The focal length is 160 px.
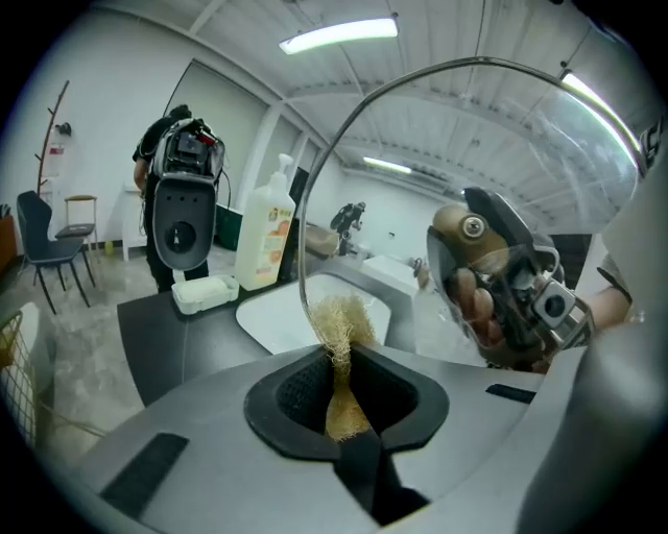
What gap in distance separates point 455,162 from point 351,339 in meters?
3.970

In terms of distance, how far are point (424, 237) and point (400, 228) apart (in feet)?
2.462

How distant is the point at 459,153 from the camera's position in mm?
2137

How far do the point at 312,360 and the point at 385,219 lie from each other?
196.72 inches

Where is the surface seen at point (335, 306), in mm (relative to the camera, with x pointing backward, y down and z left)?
(-99, 26, 3)

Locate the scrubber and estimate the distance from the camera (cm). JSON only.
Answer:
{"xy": [339, 360], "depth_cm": 8.9}

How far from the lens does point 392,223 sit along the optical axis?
4.574 meters

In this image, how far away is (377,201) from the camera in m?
4.598

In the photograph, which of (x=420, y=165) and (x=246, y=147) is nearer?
(x=246, y=147)

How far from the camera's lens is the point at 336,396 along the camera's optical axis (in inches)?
3.38

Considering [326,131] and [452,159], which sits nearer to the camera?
[452,159]

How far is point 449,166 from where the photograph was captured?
2608 mm

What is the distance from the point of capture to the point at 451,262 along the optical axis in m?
0.114

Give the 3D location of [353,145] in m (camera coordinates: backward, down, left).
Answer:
(-3.303, -2.953, -0.319)

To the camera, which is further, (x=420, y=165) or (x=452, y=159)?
(x=420, y=165)

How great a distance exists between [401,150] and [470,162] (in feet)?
4.869

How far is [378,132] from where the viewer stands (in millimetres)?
2594

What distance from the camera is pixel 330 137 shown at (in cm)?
330.6

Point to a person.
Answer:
[145,148]
